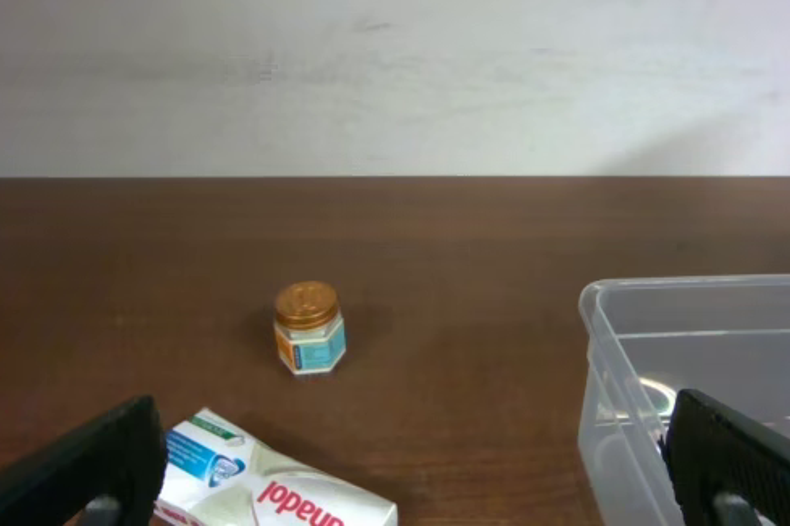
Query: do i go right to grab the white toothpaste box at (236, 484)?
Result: Nope.
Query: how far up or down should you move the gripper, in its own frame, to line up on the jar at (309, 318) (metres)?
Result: Down by 0.115 metres.
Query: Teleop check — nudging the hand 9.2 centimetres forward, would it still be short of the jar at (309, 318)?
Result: Yep.
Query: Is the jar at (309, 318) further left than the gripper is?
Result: Yep.
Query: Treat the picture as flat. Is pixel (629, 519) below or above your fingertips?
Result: Below.
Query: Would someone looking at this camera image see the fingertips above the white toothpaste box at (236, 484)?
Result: Yep.
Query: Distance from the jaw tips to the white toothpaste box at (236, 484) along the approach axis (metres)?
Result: 0.093 metres.
